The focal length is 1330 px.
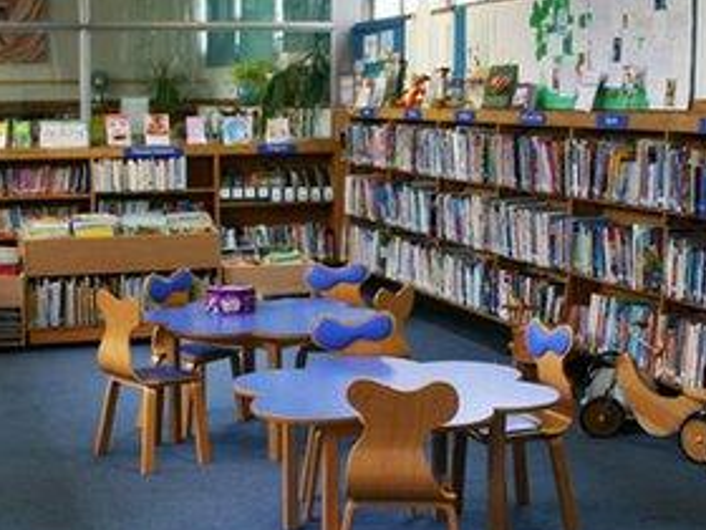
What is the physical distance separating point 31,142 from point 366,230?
2931 mm

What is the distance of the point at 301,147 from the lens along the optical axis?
11.7m

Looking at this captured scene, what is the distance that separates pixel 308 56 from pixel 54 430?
19.7 ft

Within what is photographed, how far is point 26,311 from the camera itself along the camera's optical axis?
30.8 ft

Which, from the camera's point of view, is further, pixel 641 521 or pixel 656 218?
pixel 656 218

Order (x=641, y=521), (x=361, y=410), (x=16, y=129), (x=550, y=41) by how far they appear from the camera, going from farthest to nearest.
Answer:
1. (x=16, y=129)
2. (x=550, y=41)
3. (x=641, y=521)
4. (x=361, y=410)

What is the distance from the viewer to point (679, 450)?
22.6ft

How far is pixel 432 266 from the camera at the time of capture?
10.1 meters

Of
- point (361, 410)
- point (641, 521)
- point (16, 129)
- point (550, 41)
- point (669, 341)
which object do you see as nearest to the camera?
point (361, 410)

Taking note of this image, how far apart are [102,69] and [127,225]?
3.08 m

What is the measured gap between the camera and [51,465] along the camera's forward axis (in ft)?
21.5

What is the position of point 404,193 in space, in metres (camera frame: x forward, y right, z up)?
(10.52, 0.40, 0.57)

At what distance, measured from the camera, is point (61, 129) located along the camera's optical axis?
11083 mm

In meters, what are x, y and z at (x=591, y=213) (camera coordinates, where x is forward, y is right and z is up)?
(8.28, 1.46, 0.32)

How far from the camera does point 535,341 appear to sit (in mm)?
5792

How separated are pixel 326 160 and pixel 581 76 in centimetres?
412

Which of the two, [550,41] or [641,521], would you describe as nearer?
[641,521]

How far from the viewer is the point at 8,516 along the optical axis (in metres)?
5.75

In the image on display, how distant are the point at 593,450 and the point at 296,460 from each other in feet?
6.78

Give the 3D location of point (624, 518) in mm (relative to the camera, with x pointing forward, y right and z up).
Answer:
(5812, 1161, -1088)

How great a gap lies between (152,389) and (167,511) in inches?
33.6

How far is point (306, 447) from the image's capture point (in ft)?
19.4

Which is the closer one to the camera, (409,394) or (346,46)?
(409,394)
